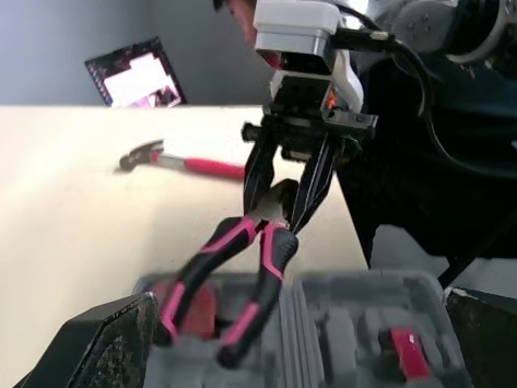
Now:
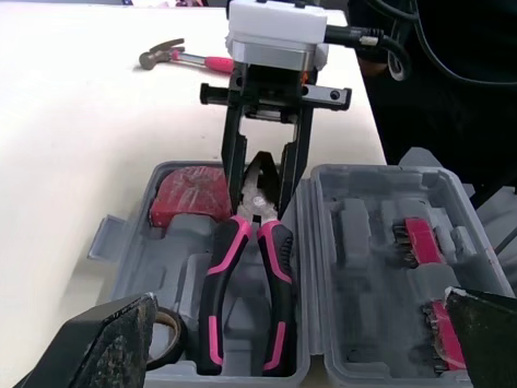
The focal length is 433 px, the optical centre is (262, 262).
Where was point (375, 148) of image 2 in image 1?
[355, 252]
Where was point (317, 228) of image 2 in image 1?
[303, 346]
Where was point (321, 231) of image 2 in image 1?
[308, 348]
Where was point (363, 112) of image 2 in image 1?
[339, 211]
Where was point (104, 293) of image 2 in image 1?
out of view
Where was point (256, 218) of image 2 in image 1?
moved
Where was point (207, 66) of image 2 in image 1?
[186, 167]
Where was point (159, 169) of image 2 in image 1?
[140, 282]
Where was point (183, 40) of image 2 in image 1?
[162, 142]
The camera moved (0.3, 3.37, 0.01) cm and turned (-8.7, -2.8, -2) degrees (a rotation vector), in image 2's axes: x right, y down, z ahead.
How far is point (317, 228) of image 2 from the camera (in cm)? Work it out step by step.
Match in image 1: (303, 346)
Lens distortion: small
With the camera's turn undone = (303, 346) rotated by (8.7, 2.8, 2) degrees = (322, 281)
Parallax in y = 281 - 228 = 53 px
Pixels from centre = 281 - 262 = 19 px
Depth = (focal length · move down - pixels from centre · move ahead) / parallax = (433 · 3.37 - 19 · 0.01) / 53 = (1459.21 - 0.19) / 53 = 1459.02 / 53 = 27.5 cm
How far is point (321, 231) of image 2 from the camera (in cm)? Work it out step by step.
Match in image 1: (308, 348)
Lens distortion: small
With the camera's turn undone = (308, 348) rotated by (8.7, 2.8, 2) degrees = (327, 283)
Parallax in y = 283 - 231 = 52 px
Pixels from centre = 283 - 262 = 21 px
Depth = (focal length · move down - pixels from centre · move ahead) / parallax = (433 · 3.37 - 21 · 0.01) / 52 = (1459.21 - 0.21) / 52 = 1459 / 52 = 28.1 cm
